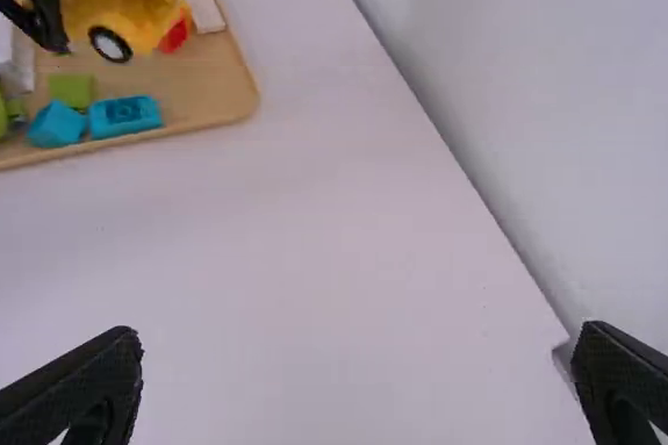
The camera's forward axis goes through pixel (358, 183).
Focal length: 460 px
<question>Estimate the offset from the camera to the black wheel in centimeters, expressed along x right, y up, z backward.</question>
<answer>-17.2, 9.6, -31.0</answer>
